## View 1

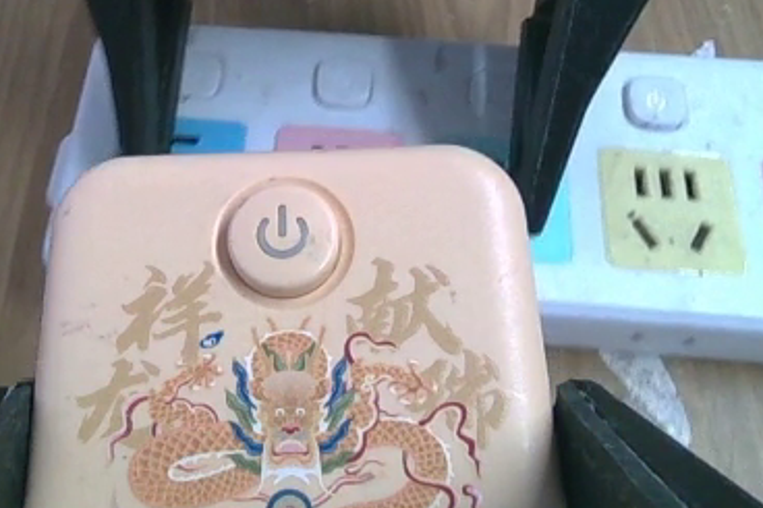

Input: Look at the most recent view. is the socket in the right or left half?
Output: right
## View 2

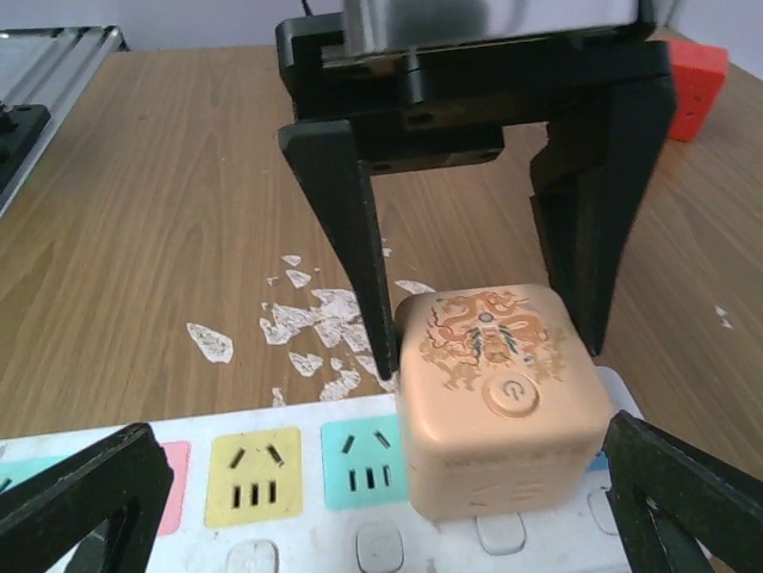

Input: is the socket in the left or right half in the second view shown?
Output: left
